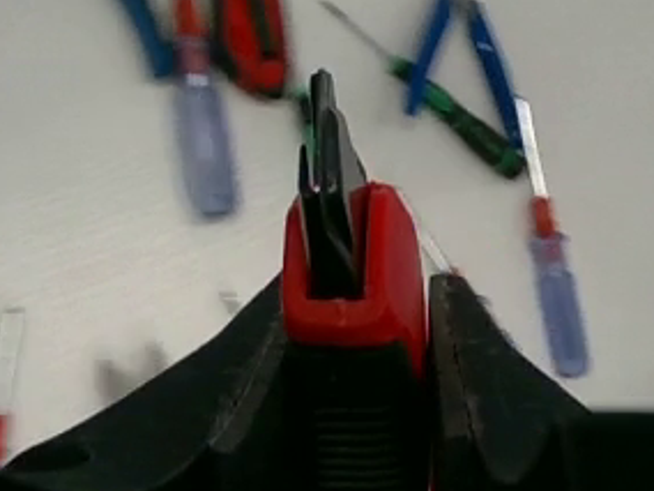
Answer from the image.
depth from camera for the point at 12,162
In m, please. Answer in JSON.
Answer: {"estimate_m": 0.370}
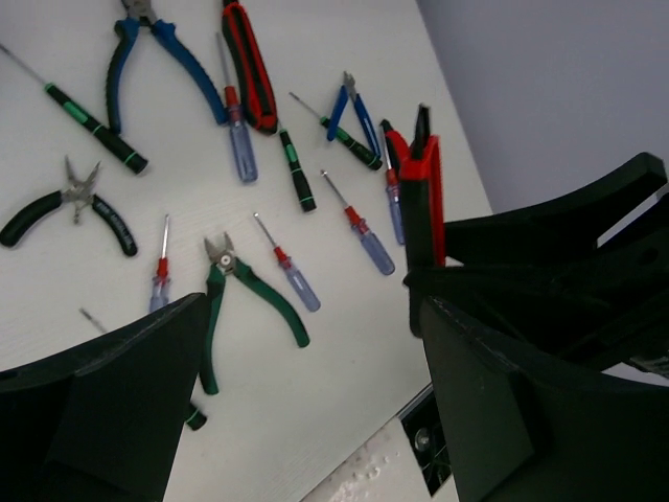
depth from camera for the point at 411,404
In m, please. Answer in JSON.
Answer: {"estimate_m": 0.531}
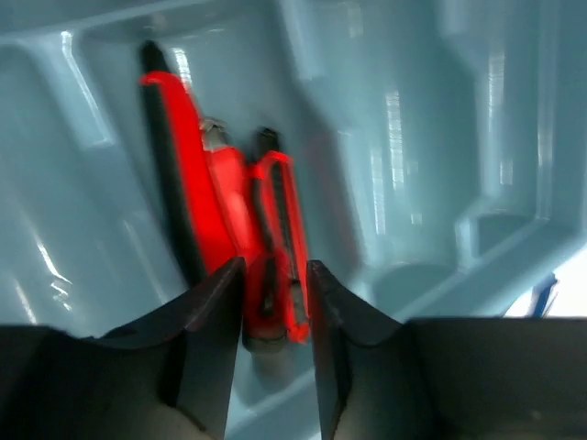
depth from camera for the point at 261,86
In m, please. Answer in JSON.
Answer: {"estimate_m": 0.223}
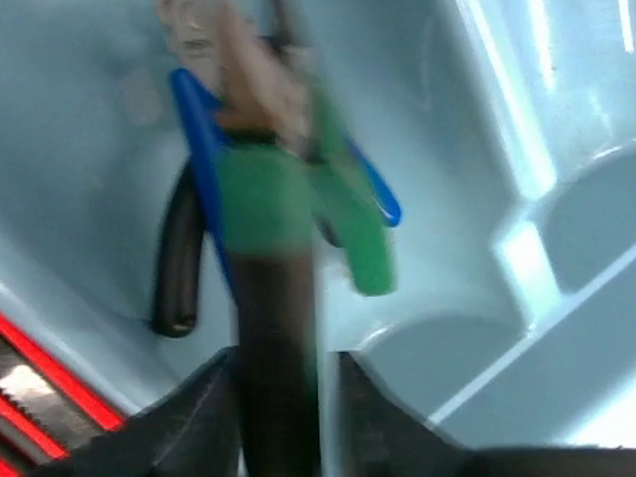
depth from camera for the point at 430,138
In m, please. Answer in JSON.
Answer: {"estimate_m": 0.186}
